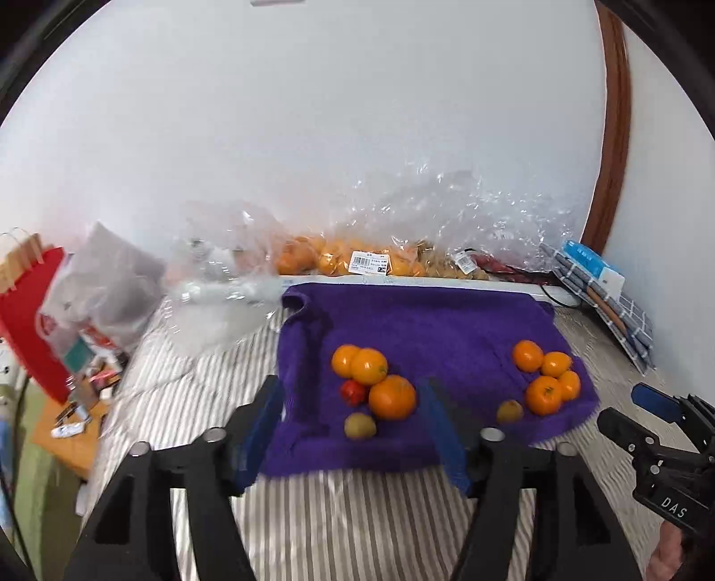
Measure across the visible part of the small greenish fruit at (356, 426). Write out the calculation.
Real size ~ 2.6 cm
Edges: (343, 426), (376, 426)
Apparent size = 376 - 343 = 33 px
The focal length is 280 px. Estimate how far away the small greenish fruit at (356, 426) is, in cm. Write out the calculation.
Depth = focal length * real size / apparent size = 280 * 2.6 / 33 = 22.1 cm
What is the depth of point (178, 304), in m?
0.225
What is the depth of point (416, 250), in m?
0.427
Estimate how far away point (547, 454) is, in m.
0.062
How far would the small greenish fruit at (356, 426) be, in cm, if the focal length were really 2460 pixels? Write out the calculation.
Depth = focal length * real size / apparent size = 2460 * 2.6 / 33 = 193.8 cm
